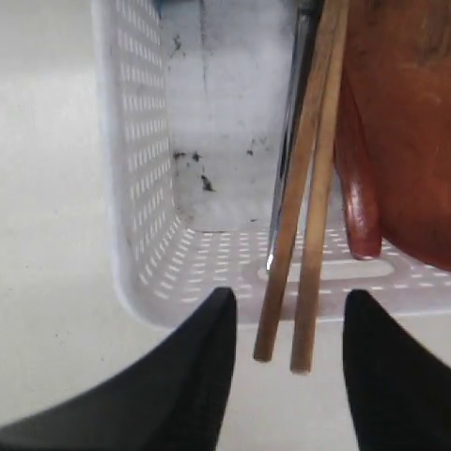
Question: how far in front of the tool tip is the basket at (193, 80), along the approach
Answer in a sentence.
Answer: The axial distance from the jaws to the basket is 13.2 centimeters.

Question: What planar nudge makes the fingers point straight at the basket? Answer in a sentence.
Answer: To center the basket on the tool axis, the gripper moves 4.0 centimeters to the left and 5.2 centimeters up.

